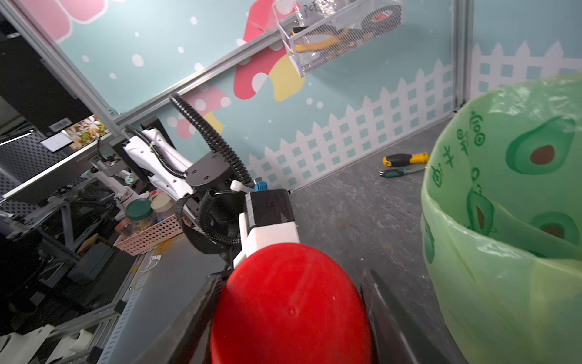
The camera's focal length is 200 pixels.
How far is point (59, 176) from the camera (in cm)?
66.4
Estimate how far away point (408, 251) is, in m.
0.401
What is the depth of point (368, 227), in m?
0.478
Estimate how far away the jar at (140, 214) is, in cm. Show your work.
Actual size ≈ 10.6 cm
Edge pixels: (135, 200), (145, 229)
Apparent size = √((145 − 135)² + (229 − 200)²) = 31 px
Depth = focal length × actual size ÷ apparent size = 200 × 10.6 ÷ 31 = 68.4 cm
